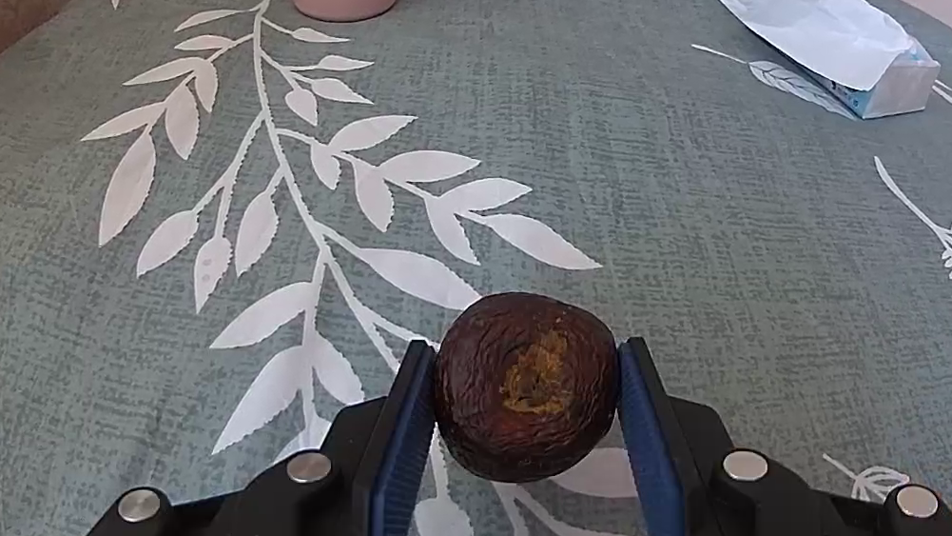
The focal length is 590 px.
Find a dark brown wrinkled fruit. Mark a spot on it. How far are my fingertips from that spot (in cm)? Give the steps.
Where the fingertips would meet: pixel (524, 359), depth ≈ 13.1 cm
Dark brown wrinkled fruit: pixel (527, 387), depth ≈ 10.8 cm
Forward = object depth - fingertip depth = 10.8 - 13.1 = -2.3 cm
Right of the fingertips ≈ 0.1 cm
Down from the fingertips ≈ 0.0 cm
Straight-line distance = √(forward² + right² + down²) = √((-2.3)² + 0.1² + 0.0²) = 2.3 cm
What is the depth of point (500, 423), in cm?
10.5
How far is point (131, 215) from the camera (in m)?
0.176
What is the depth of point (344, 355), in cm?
16.0
